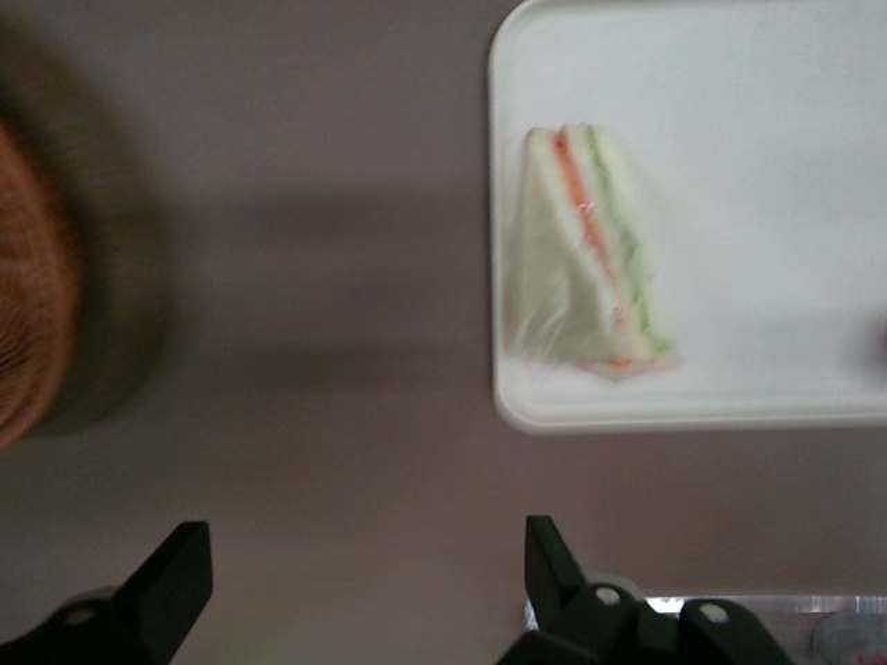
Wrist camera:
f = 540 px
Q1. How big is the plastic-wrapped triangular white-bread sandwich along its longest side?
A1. about 168 mm

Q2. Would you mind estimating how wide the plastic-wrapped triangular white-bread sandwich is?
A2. about 78 mm

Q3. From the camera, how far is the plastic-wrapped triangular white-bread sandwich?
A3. about 357 mm

